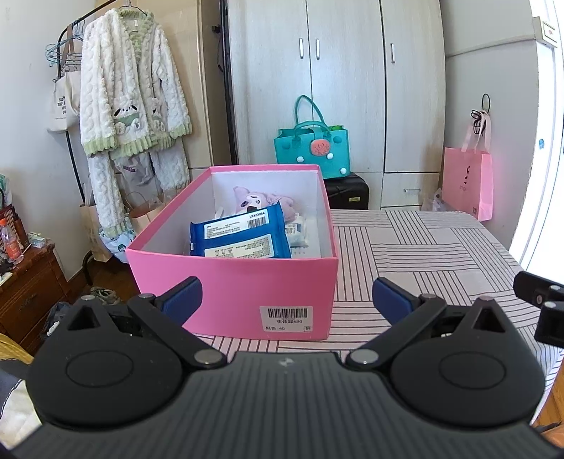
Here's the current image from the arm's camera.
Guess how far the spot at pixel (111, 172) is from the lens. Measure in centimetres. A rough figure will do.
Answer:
86 centimetres
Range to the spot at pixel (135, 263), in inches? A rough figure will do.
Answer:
9 inches
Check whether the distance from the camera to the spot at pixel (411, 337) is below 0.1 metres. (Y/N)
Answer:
Y
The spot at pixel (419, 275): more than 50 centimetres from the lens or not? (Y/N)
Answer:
N
